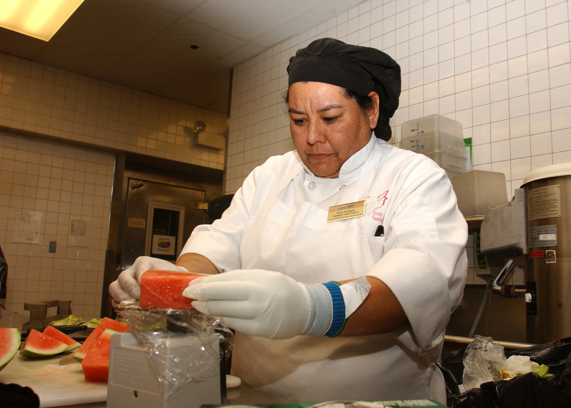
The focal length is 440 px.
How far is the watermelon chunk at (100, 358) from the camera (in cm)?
112.0
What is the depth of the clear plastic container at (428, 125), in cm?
268.2
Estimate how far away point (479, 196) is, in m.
2.400
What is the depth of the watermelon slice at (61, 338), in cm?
161.9
